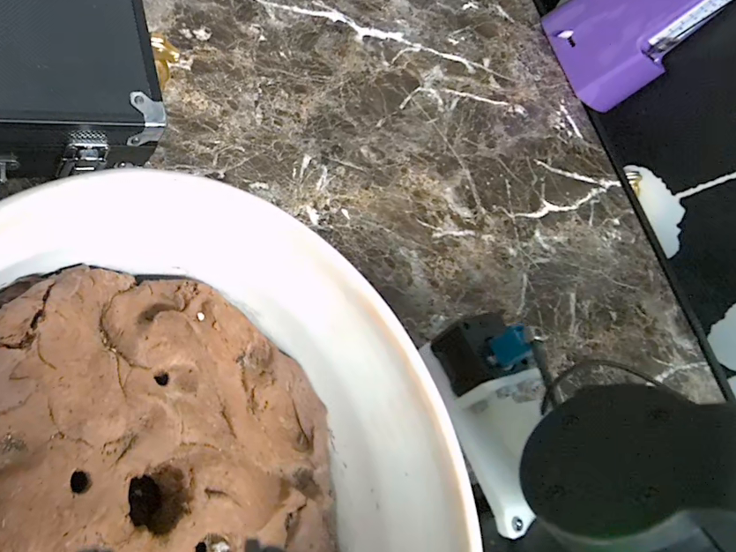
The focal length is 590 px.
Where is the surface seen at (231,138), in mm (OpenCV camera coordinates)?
(-102, -97, 431)

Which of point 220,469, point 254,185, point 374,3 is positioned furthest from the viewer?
point 374,3

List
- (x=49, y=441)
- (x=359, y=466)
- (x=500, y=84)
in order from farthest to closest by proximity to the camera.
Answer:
(x=500, y=84)
(x=359, y=466)
(x=49, y=441)

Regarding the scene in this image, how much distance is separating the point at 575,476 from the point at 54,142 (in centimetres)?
28.0

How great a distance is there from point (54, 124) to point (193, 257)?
13.2 centimetres

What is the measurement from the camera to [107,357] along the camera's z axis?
0.677 ft

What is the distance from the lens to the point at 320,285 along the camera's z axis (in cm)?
22.5

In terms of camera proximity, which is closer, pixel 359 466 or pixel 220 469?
pixel 220 469

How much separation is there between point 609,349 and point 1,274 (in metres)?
0.53

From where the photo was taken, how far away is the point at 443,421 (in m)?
0.21

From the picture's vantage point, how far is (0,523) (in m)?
0.17

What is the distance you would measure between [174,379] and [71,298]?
50mm

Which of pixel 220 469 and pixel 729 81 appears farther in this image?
pixel 729 81

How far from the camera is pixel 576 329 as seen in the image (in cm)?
58.5

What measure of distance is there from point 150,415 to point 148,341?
2.6cm

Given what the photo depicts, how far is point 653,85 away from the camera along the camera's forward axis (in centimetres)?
77.2

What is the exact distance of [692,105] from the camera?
0.75m

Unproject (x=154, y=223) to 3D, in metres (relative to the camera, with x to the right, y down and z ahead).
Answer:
(-0.078, -0.018, 0.208)

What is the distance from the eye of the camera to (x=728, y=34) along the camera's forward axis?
72.5cm

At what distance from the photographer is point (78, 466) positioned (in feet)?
0.62

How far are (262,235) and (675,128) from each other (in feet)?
2.18

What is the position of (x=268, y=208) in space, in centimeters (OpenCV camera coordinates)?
(-3.6, -2.2, 20.9)

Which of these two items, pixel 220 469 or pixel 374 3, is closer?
pixel 220 469
